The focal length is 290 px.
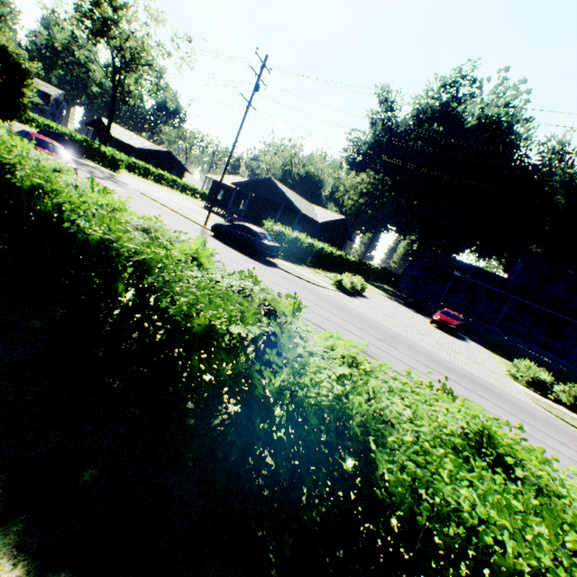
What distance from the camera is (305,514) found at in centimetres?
181

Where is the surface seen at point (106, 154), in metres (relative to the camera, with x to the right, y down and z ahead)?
(-22.63, -16.68, 35.94)

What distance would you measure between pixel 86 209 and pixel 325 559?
4.64 meters

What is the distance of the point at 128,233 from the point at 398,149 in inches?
2230

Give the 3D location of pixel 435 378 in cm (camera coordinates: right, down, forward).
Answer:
(480, 294, 945)

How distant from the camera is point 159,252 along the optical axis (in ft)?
9.94

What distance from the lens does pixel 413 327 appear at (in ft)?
59.0

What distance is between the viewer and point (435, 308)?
95.5 feet

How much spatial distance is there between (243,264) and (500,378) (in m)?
13.8

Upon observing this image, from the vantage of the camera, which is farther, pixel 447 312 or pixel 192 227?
pixel 447 312

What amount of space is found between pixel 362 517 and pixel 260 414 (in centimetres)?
92

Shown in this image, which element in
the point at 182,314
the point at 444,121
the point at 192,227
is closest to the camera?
the point at 182,314

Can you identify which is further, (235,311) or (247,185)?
(247,185)

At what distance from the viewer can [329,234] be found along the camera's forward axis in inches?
1534

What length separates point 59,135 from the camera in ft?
108

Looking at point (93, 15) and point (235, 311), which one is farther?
point (93, 15)

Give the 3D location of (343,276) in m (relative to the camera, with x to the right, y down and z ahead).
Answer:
(3.86, -0.85, 20.09)

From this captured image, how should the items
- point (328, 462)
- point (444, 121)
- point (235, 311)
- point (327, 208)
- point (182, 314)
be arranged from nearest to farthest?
point (328, 462), point (235, 311), point (182, 314), point (444, 121), point (327, 208)

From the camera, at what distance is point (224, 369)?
2445 millimetres

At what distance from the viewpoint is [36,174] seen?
4551 mm

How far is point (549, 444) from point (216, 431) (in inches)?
392

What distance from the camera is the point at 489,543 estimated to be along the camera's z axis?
1381mm

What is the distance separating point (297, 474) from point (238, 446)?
0.62m
